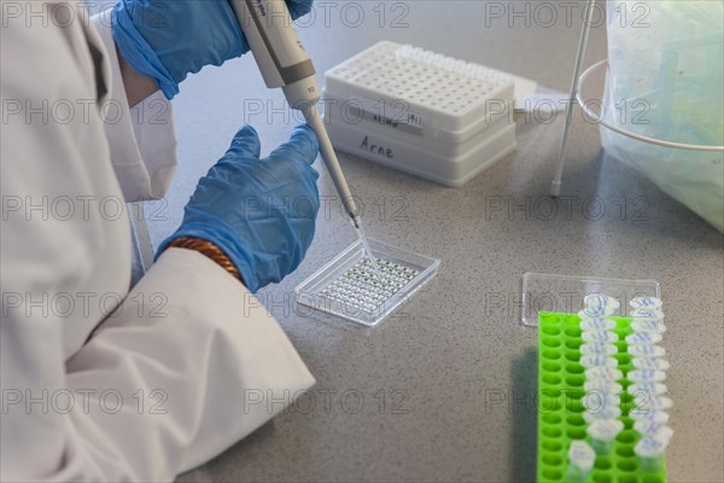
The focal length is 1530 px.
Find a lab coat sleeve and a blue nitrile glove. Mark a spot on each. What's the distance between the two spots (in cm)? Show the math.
Lab coat sleeve: pixel (182, 372), depth ~ 131.1 cm
Blue nitrile glove: pixel (257, 207), depth ~ 142.0 cm
Gap in the image plane ~ 15.5 cm
Depth gap = 142.0 - 131.1 = 10.9 cm
Straight-line distance = sqrt(gap in the image plane**2 + depth gap**2) = sqrt(15.5**2 + 10.9**2) = 18.9 cm
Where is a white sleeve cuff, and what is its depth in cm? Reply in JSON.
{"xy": [135, 131], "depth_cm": 159.2}
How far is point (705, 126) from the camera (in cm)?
159.7
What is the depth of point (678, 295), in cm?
157.5
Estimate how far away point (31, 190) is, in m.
1.260
